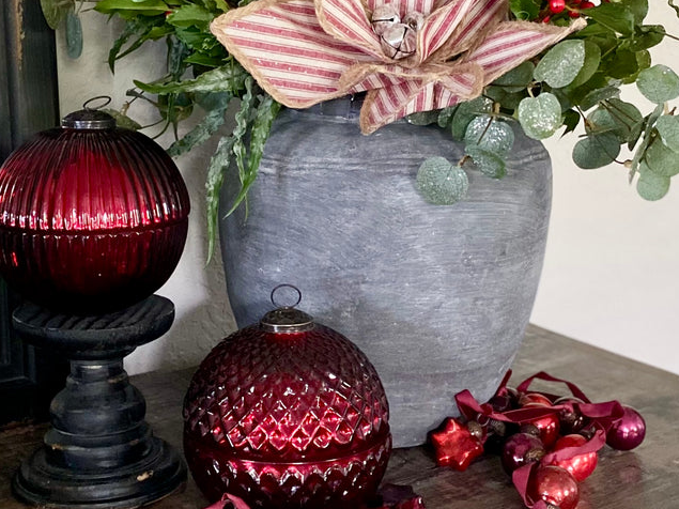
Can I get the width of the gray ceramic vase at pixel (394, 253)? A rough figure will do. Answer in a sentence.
My estimate is 23 centimeters.
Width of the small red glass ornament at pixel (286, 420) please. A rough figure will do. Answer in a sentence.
It's about 13 centimeters across.
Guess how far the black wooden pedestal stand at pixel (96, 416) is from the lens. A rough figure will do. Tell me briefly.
Roughly 108 centimeters from the viewpoint.
